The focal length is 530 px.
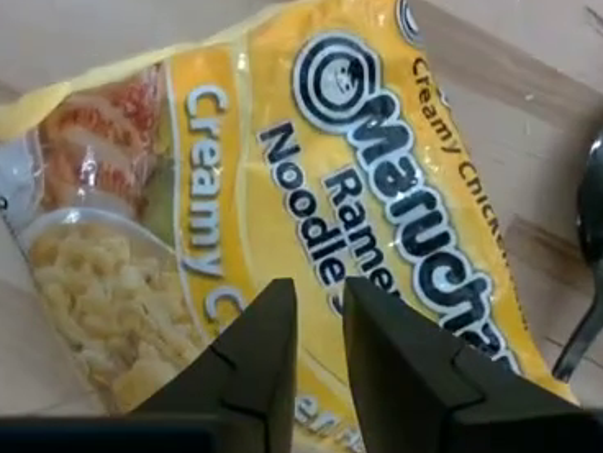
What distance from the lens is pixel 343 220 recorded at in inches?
5.06

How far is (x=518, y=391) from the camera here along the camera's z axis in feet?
0.215

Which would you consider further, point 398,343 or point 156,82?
point 156,82

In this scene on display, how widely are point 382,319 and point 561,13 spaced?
125 millimetres

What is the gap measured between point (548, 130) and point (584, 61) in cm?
2.3

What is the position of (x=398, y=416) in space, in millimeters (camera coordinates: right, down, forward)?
(15, 29, 82)

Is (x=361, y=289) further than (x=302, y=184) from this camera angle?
No

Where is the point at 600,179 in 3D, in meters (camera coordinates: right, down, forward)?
(0.087, -0.014, 0.159)

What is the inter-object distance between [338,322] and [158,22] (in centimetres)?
10.1

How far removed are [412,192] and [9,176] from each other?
0.099 m

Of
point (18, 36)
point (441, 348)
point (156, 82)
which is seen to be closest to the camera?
point (441, 348)

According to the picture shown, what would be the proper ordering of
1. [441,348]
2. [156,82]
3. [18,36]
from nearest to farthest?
[441,348] → [156,82] → [18,36]

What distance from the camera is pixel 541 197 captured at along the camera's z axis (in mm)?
168

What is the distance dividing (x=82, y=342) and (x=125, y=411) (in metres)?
0.020

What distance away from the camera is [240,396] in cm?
6.2

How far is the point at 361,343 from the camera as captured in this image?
0.099 metres

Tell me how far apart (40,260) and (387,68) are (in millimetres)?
98

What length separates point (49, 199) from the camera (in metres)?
0.127

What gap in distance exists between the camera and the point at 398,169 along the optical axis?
131mm

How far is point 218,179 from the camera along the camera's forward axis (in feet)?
0.413

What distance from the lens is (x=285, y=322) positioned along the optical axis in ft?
0.279

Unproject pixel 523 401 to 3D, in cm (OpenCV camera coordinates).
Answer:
(2.6, 2.0, 6.3)
